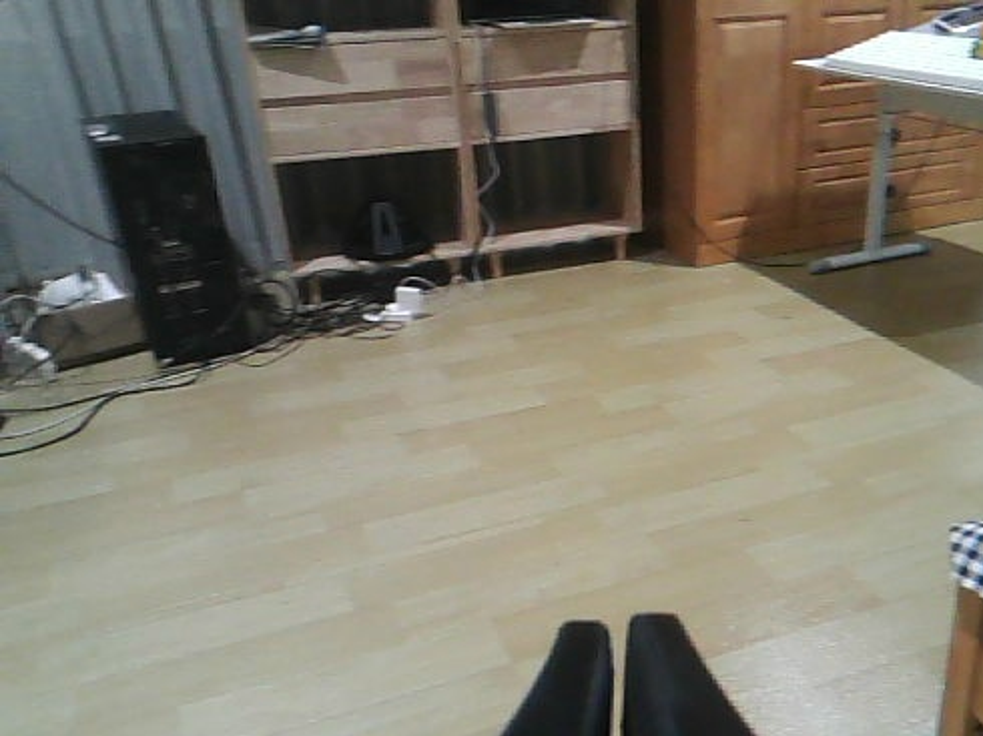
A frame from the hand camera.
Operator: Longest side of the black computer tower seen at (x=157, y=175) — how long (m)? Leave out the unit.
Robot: 0.67
